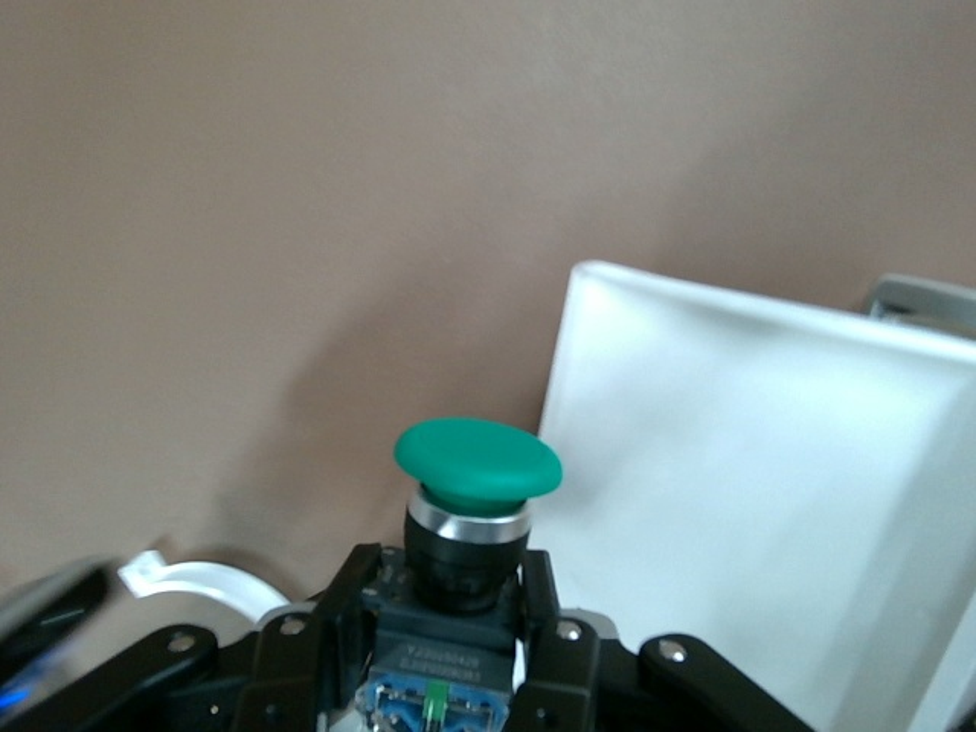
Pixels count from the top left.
From the lens, the green cap @ (x=479, y=465) is about 13.2 cm away.
Measured across, the green cap @ (x=479, y=465) comes to 3.7 cm.
